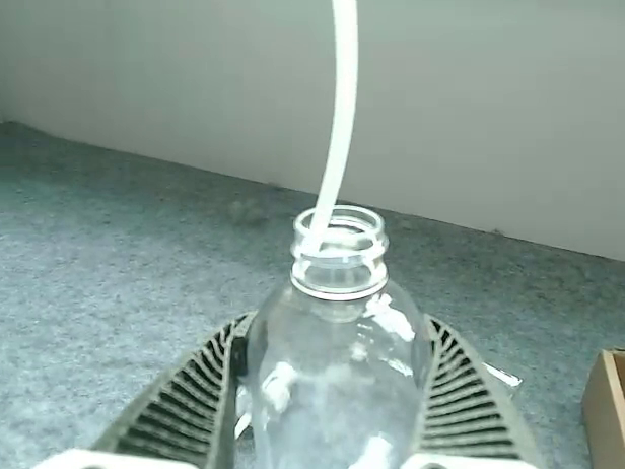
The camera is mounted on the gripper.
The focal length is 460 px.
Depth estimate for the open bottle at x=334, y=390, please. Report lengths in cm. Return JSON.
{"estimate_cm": 10.7}
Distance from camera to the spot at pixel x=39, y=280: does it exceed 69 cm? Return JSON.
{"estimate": false}
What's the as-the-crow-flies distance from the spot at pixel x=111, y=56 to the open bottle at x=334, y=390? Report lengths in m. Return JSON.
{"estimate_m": 0.568}
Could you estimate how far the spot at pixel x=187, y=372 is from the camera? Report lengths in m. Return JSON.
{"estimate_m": 0.100}
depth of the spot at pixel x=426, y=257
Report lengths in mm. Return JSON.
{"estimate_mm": 414}
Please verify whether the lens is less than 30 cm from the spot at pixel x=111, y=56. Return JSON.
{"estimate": false}
